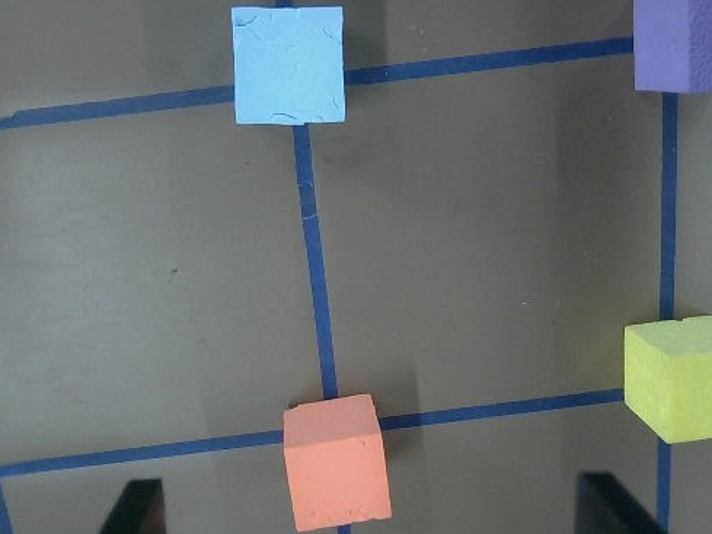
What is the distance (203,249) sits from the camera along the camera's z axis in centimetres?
43.9

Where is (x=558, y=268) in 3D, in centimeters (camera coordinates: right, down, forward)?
(13.5, 0.1, 46.4)

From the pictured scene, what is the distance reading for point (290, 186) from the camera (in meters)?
0.433

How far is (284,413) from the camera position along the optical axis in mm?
460

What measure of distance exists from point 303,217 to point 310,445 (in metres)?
0.144

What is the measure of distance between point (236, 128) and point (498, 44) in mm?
171

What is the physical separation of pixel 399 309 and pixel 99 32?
259 mm

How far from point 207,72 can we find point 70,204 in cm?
12.2

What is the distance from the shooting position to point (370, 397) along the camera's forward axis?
46.9cm

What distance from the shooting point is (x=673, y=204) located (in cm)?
45.8

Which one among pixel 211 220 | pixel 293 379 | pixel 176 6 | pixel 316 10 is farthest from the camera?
pixel 293 379

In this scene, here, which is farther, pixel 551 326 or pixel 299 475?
pixel 551 326

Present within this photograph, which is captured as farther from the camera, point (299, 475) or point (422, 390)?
point (422, 390)

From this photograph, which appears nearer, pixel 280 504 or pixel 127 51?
pixel 127 51

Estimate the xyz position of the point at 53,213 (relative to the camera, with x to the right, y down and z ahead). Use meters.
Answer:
(-0.194, -0.035, 0.424)

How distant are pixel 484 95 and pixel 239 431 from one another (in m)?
0.280

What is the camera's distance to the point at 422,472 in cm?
49.5

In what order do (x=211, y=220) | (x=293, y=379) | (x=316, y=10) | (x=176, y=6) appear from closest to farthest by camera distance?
1. (x=316, y=10)
2. (x=176, y=6)
3. (x=211, y=220)
4. (x=293, y=379)

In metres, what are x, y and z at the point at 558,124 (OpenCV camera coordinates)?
(0.129, -0.091, 0.438)

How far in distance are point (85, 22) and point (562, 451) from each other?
0.432 metres

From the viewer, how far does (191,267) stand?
0.441 m

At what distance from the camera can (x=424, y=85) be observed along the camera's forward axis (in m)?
0.424

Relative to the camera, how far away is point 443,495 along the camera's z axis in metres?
0.502
